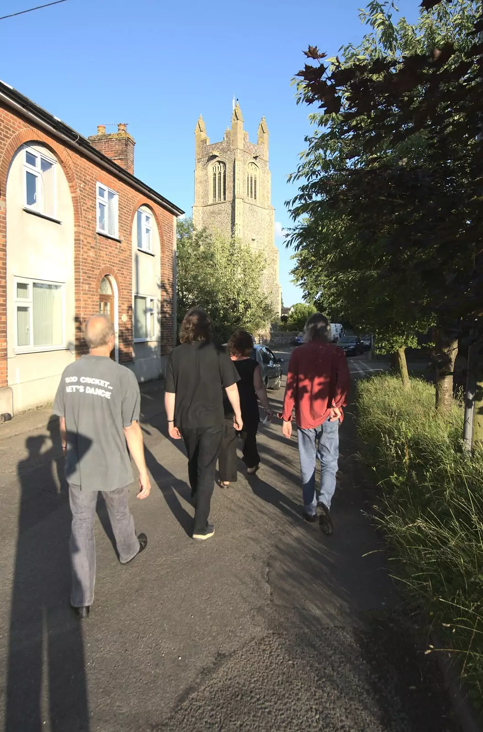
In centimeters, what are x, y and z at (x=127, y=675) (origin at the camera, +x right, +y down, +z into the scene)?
(-60, 162, 253)

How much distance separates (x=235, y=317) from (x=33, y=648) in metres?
20.6

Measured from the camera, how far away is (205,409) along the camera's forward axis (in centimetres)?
414

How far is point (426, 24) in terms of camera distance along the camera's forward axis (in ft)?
22.2

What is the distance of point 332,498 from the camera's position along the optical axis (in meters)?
5.32

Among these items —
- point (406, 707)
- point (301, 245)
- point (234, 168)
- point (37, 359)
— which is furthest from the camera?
point (234, 168)

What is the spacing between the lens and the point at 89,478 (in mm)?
3131

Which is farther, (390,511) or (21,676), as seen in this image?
(390,511)

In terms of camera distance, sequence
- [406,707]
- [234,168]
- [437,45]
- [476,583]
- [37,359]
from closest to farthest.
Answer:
[406,707] < [476,583] < [437,45] < [37,359] < [234,168]

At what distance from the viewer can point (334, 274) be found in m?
8.67

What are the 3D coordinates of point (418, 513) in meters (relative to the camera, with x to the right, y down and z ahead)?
(1.40, 1.16, 3.81)

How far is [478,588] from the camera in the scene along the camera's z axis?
2727 mm

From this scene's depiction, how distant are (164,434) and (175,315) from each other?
10.4m

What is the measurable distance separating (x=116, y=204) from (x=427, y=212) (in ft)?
41.2

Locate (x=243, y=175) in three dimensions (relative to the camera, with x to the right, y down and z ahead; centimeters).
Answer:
(26, -2751, 6981)

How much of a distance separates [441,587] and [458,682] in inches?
23.8

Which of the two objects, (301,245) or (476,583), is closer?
(476,583)

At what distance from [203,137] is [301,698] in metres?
81.2

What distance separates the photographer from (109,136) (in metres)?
15.5

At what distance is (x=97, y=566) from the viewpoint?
3.69m

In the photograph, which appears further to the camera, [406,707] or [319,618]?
[319,618]

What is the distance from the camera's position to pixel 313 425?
4406 mm

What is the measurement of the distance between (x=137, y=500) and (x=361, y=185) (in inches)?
153
